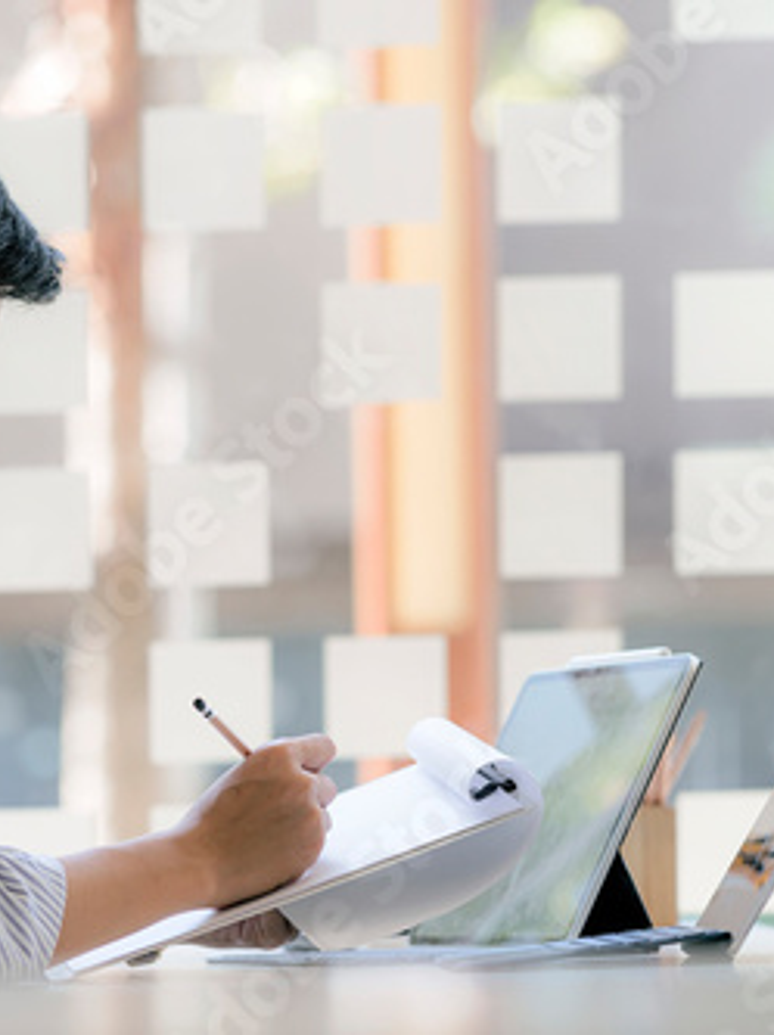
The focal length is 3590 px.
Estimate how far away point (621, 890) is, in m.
2.350
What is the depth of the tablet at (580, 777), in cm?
236.0
